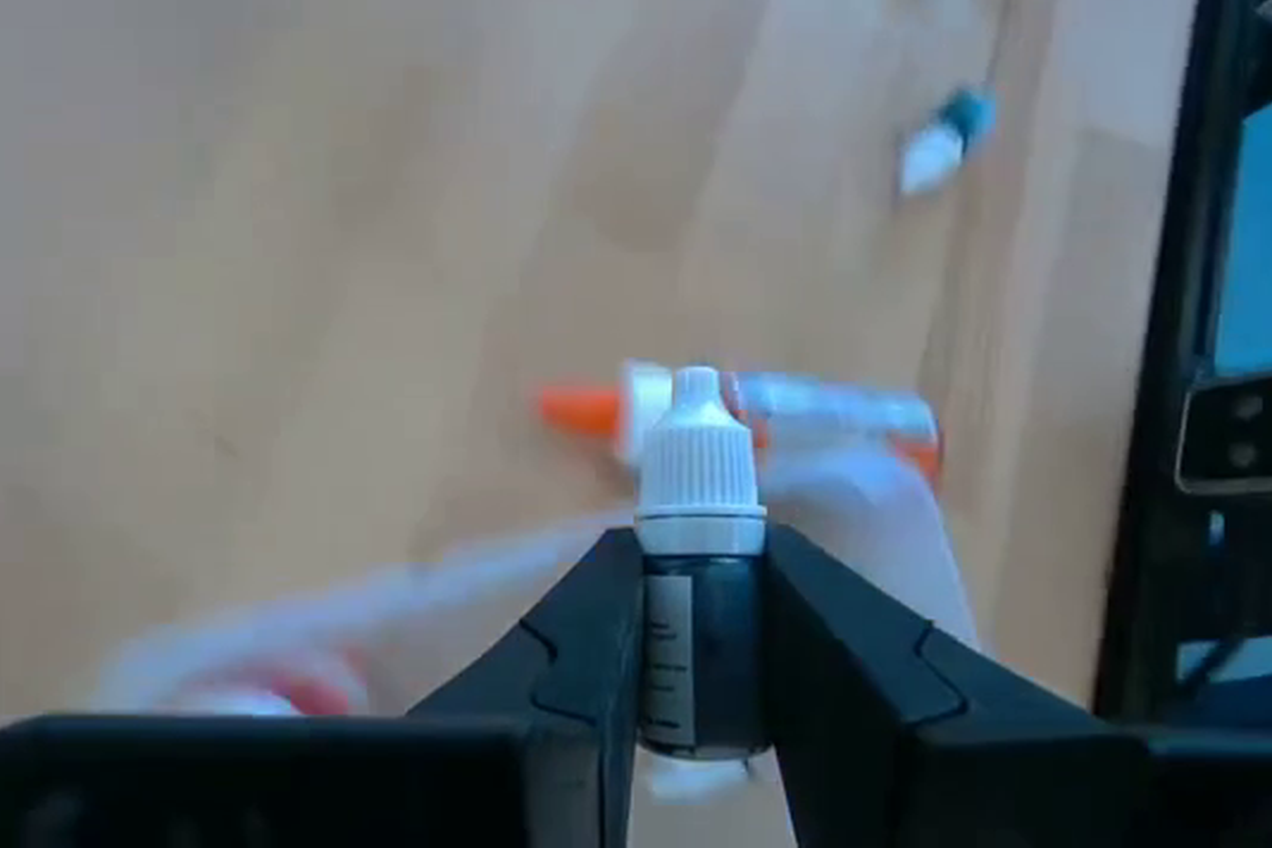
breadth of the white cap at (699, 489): 14 millimeters
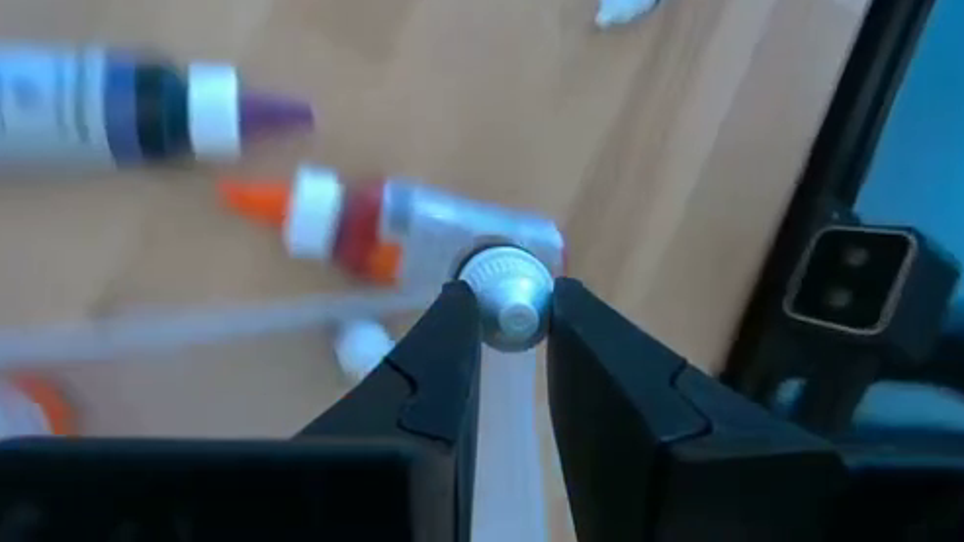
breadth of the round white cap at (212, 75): 15 millimeters
